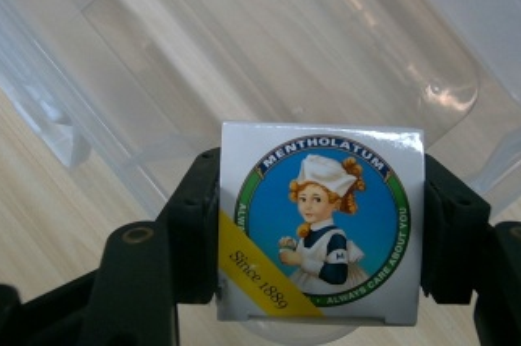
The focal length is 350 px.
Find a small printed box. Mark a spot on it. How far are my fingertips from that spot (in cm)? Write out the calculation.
Where the fingertips would meet: at (308, 172), depth ≈ 11.2 cm
Small printed box: at (322, 181), depth ≈ 8.1 cm
Ahead = object depth - fingertip depth = 8.1 - 11.2 = -3.1 cm
Right of the fingertips ≈ 0.1 cm
Down from the fingertips ≈ 0.0 cm
Total distance = √(ahead² + right² + down²) = √((-3.1)² + 0.1² + 0.0²) = 3.1 cm
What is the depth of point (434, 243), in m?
0.076
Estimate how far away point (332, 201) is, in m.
0.080
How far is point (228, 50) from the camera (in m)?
0.227
